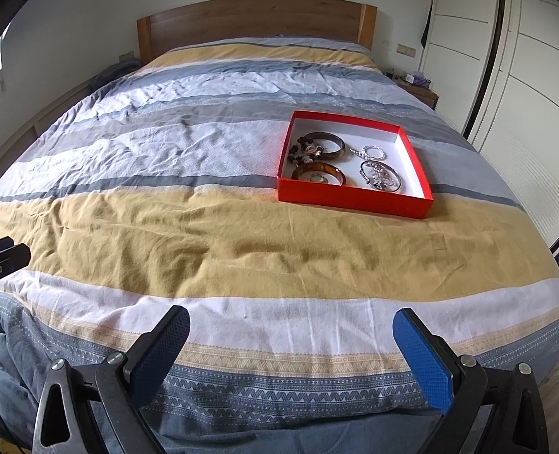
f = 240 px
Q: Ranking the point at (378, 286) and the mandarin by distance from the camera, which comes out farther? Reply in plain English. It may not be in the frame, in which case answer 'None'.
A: None
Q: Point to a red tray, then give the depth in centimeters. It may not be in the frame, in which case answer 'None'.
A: (354, 200), 28.0 cm
